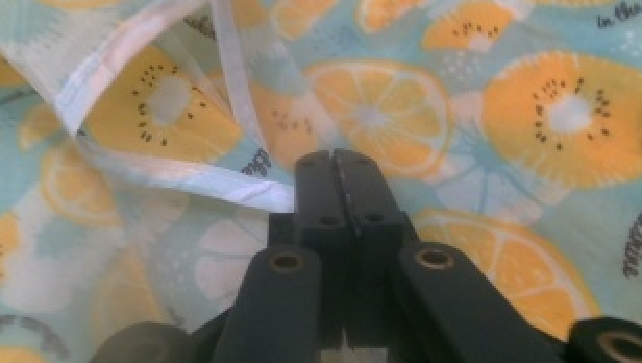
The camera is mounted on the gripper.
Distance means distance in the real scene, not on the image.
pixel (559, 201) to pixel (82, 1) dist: 15 cm.
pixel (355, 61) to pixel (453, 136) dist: 4 cm.
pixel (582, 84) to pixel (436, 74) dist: 4 cm.
